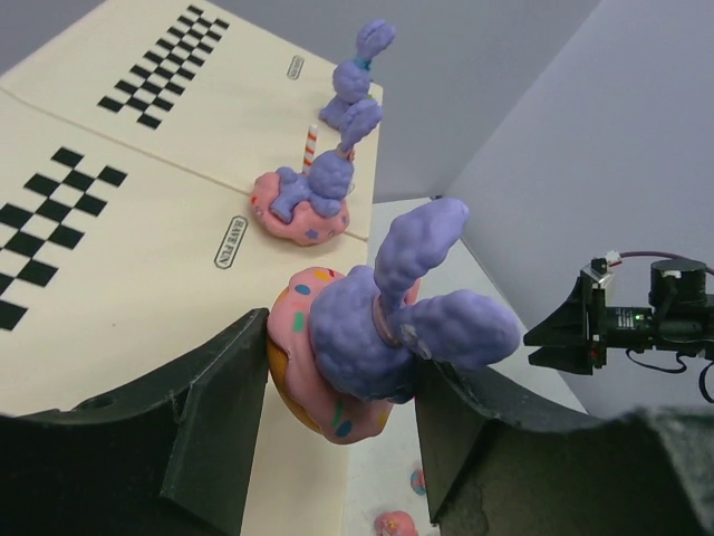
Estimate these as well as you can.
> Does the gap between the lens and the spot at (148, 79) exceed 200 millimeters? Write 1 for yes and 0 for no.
1
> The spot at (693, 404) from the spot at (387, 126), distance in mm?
Straight-line distance, the spot at (693, 404) to the spot at (387, 126): 807 millimeters.
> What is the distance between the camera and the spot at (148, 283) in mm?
From the viewpoint of this photo, the spot at (148, 283) is 211 millimeters away.
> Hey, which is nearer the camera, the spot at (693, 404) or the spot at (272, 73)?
Between the spot at (693, 404) and the spot at (272, 73), the one that comes first in depth is the spot at (272, 73).
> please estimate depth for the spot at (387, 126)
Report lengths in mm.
Along the camera's viewing axis, the spot at (387, 126) is 886 millimeters out.
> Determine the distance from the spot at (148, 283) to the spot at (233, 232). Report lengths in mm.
Between the spot at (148, 283) and the spot at (233, 232), the distance is 56 millimeters.
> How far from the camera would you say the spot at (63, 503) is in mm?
The distance from the camera to the spot at (63, 503) comes out to 50 millimeters.
